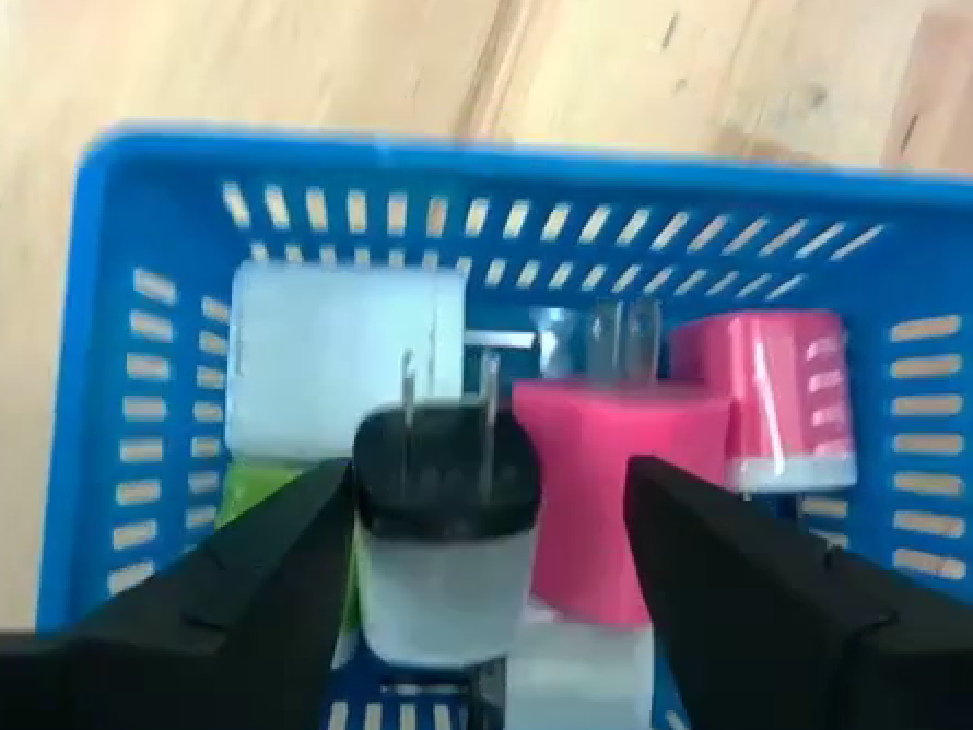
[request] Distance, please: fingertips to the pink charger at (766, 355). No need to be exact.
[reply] 6 cm.
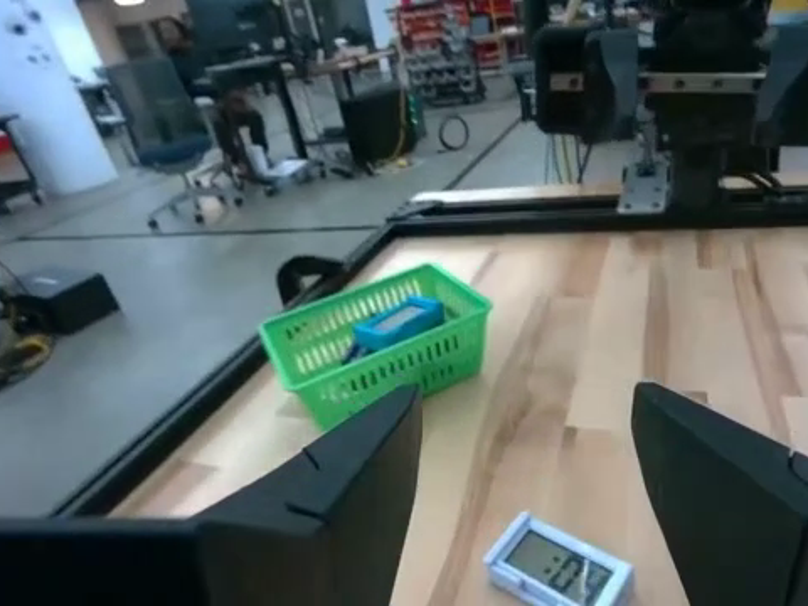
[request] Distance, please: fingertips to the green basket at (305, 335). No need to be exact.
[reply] 36 cm.
